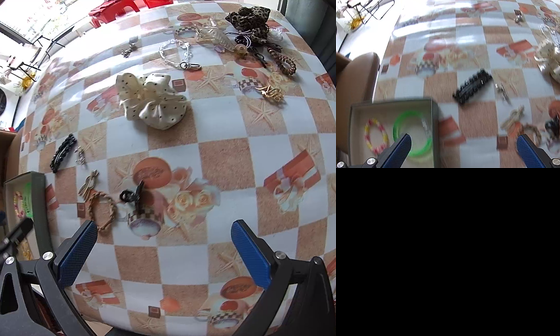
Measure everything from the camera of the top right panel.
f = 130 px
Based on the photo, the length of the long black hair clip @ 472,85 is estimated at 81 mm.
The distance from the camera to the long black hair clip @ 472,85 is 226 mm.
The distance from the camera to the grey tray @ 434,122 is 199 mm.
